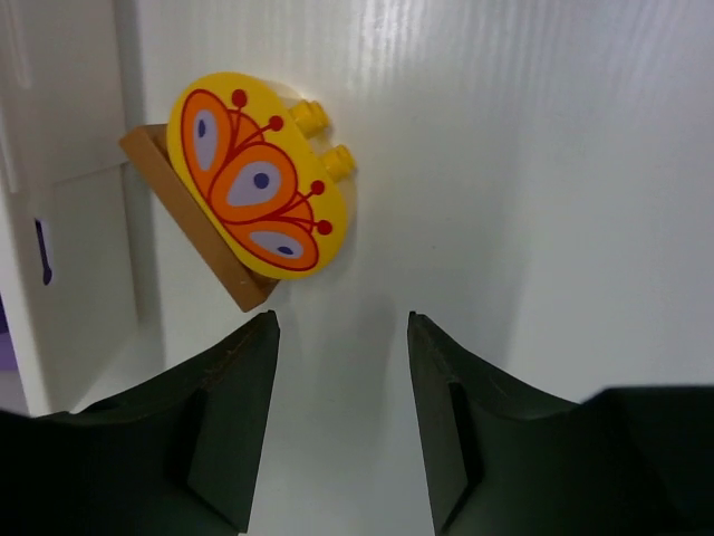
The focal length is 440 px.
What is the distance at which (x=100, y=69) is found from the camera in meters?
0.137

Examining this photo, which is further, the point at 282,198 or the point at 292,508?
the point at 292,508

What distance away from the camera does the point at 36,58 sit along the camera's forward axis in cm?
10.9

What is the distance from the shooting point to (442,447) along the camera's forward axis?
0.307 ft

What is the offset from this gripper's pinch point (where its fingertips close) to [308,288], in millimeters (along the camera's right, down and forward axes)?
(-14, -11, 19)

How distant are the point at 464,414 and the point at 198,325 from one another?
0.135 m

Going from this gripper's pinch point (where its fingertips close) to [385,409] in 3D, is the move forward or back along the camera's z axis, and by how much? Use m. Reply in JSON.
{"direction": "forward", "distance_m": 0.035}

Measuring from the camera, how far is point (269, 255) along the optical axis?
0.434ft

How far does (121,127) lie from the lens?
0.151 meters

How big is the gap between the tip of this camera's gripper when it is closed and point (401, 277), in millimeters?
30

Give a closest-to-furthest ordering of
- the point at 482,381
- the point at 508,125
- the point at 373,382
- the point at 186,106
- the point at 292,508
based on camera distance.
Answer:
the point at 482,381 < the point at 186,106 < the point at 508,125 < the point at 373,382 < the point at 292,508

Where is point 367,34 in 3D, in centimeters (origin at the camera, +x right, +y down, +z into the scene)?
(0.2, -7.4, 13.7)

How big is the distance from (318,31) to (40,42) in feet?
0.248

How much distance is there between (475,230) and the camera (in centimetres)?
15.5

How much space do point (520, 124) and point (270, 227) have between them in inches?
3.42

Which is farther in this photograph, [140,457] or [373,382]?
[373,382]

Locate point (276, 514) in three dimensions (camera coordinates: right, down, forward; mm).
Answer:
(-42, 120, 212)

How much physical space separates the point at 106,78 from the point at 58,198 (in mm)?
46

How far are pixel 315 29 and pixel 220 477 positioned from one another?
0.423ft

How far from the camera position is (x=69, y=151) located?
0.125 m

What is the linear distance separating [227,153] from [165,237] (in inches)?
2.40

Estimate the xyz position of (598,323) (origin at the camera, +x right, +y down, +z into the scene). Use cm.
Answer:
(8.9, 2.1, 16.3)

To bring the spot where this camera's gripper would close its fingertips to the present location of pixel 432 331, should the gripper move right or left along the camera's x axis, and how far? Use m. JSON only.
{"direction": "right", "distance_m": 0.027}

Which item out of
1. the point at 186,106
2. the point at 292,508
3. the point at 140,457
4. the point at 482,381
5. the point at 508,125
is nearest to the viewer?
the point at 140,457

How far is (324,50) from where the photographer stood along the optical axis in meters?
0.140

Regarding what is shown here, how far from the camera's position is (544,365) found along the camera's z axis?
0.171 metres

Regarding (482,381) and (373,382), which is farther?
(373,382)
